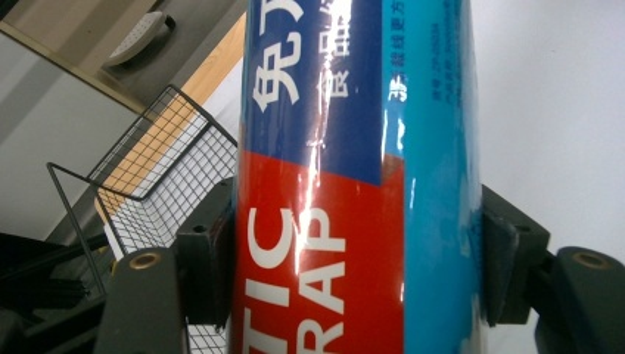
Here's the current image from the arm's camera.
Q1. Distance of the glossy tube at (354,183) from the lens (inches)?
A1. It's about 2.5 inches away.

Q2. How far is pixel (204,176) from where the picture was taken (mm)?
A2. About 381 millimeters from the camera.

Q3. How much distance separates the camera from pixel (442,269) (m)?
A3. I'd estimate 0.063 meters.

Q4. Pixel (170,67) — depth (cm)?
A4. Pixel (170,67) sits about 149.4 centimeters away.

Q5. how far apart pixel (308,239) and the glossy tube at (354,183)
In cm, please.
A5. About 1.4 centimeters, straight-line.

